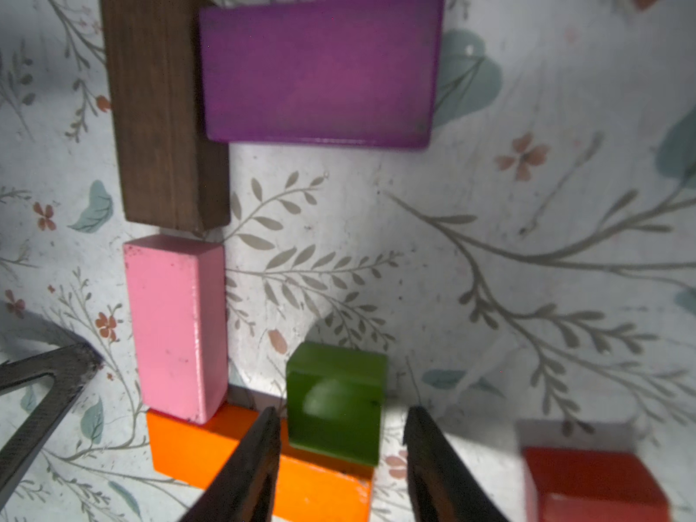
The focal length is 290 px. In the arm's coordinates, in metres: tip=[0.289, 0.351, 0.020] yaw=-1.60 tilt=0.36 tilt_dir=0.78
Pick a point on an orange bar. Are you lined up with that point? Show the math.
Orange bar: at (323, 486)
Spot straight below the gripper: (348, 422)
Error right in the picture ≈ -0.007 m
Error up in the picture ≈ -0.021 m
Picture right, in the arm's axes = (cos(yaw), sin(yaw)) = (cos(-1.60), sin(-1.60)) = (-0.029, -1.000)
Picture up, in the arm's axes = (-sin(yaw), cos(yaw)) = (1.000, -0.029)
Move = error right × picture right + error up × picture up = -0.007 × (-0.029, -1.000) + (-0.021) × (1.000, -0.029) = (-0.021, 0.008) m
New position = tip + move = (0.289, 0.351) + (-0.021, 0.008) = (0.268, 0.359) m
Distance to move = √((-0.021)² + 0.008²) = 0.022 m
Lined up (within 0.02 m)? 0.022 ≥ 0.02, so no
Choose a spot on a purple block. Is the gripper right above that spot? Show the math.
Purple block: at (323, 71)
Spot straight below the gripper: (348, 422)
Error right in the picture ≈ -0.004 m
Error up in the picture ≈ 0.095 m
Picture right, in the arm's axes = (cos(yaw), sin(yaw)) = (cos(-1.60), sin(-1.60)) = (-0.029, -1.000)
Picture up, in the arm's axes = (-sin(yaw), cos(yaw)) = (1.000, -0.029)
Move = error right × picture right + error up × picture up = -0.004 × (-0.029, -1.000) + 0.095 × (1.000, -0.029) = (0.095, 0.001) m
New position = tip + move = (0.289, 0.351) + (0.095, 0.001) = (0.384, 0.352) m
Distance to move = √(0.095² + 0.001²) = 0.095 m
Lined up (within 0.02 m)? 0.095 ≥ 0.02, so no
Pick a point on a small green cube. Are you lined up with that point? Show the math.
Small green cube: at (335, 377)
Spot straight below the gripper: (348, 422)
Error right in the picture ≈ -0.003 m
Error up in the picture ≈ 0.019 m
Picture right, in the arm's axes = (cos(yaw), sin(yaw)) = (cos(-1.60), sin(-1.60)) = (-0.029, -1.000)
Picture up, in the arm's axes = (-sin(yaw), cos(yaw)) = (1.000, -0.029)
Move = error right × picture right + error up × picture up = -0.003 × (-0.029, -1.000) + 0.019 × (1.000, -0.029) = (0.019, 0.002) m
New position = tip + move = (0.289, 0.351) + (0.019, 0.002) = (0.308, 0.353) m
Distance to move = √(0.019² + 0.002²) = 0.019 m
Lined up (within 0.02 m)? 0.019 < 0.02, so yes
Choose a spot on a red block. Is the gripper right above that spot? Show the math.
Red block: at (581, 486)
Spot straight below the gripper: (348, 422)
Error right in the picture ≈ 0.065 m
Error up in the picture ≈ -0.003 m
Picture right, in the arm's axes = (cos(yaw), sin(yaw)) = (cos(-1.60), sin(-1.60)) = (-0.029, -1.000)
Picture up, in the arm's axes = (-sin(yaw), cos(yaw)) = (1.000, -0.029)
Move = error right × picture right + error up × picture up = 0.065 × (-0.029, -1.000) + (-0.003) × (1.000, -0.029) = (-0.005, -0.065) m
New position = tip + move = (0.289, 0.351) + (-0.005, -0.065) = (0.284, 0.286) m
Distance to move = √((-0.005)² + (-0.065)²) = 0.065 m
Lined up (within 0.02 m)? 0.065 ≥ 0.02, so no
